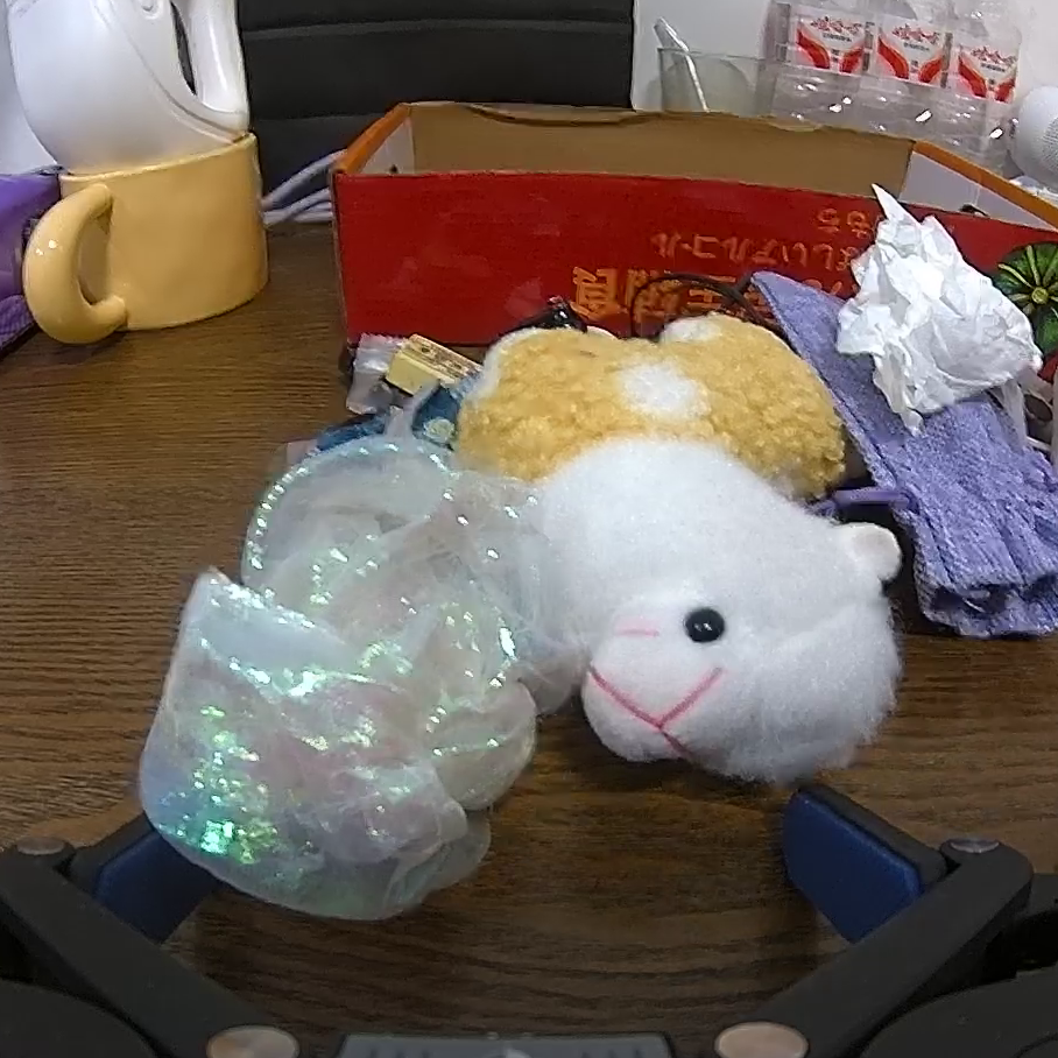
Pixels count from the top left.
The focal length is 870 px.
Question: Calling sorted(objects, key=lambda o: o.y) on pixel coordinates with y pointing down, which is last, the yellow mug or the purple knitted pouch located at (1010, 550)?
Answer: the purple knitted pouch

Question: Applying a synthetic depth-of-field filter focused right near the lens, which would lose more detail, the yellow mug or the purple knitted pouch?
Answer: the yellow mug

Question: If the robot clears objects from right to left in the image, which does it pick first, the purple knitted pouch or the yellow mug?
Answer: the purple knitted pouch

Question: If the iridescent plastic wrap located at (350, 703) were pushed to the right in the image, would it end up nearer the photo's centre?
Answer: yes

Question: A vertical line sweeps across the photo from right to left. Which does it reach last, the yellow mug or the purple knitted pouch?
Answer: the yellow mug

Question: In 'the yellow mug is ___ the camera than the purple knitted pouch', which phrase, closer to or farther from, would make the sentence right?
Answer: farther from

